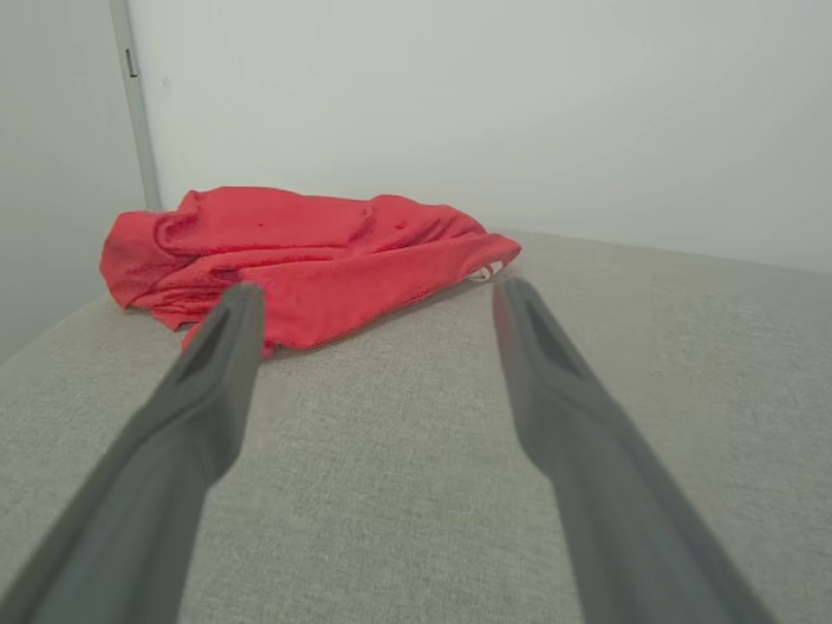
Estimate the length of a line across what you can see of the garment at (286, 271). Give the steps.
Physical size ≈ 24.3 cm
Opposite edges: (101, 261), (458, 281)
Apparent size = sqrt((458 - 101)^2 + (281 - 261)^2) = 358 px
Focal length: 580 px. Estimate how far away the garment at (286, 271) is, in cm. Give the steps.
Depth = focal length * physical size / apparent size = 580 * 24.3 / 358 = 39.4 cm
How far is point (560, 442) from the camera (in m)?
0.075
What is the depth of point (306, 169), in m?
0.788
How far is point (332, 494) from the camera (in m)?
0.264
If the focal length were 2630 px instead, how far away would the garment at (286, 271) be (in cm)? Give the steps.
Depth = focal length * physical size / apparent size = 2630 * 24.3 / 358 = 178.5 cm
